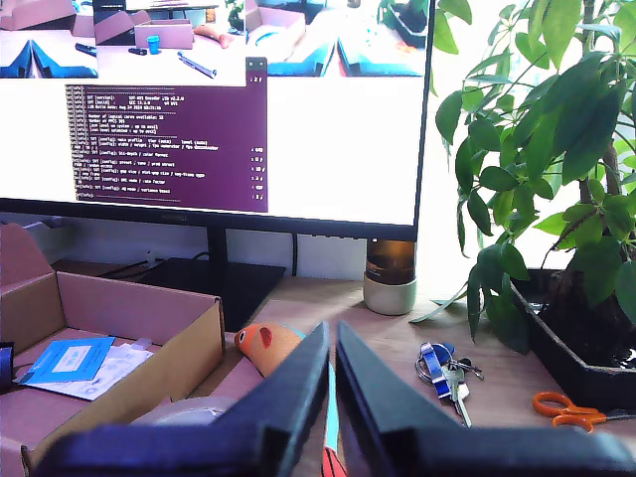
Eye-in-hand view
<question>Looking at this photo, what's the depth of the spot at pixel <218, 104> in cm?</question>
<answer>roughly 48.7 cm</answer>
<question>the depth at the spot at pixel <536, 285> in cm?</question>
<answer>roughly 55.9 cm</answer>
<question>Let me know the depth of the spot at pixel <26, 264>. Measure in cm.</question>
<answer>roughly 51.4 cm</answer>
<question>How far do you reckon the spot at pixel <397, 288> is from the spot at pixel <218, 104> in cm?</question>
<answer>roughly 29.5 cm</answer>
